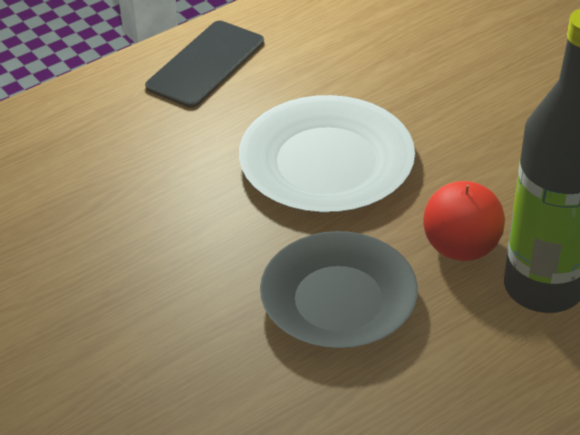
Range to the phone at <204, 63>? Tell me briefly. 1.44 m.
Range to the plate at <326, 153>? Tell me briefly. 1.33 m.
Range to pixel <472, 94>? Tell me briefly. 1.40 m.
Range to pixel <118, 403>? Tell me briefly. 1.11 m.
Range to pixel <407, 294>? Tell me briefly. 1.17 m.
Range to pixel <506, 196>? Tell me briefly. 1.28 m.
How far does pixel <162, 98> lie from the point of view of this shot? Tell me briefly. Estimated at 1.41 m.
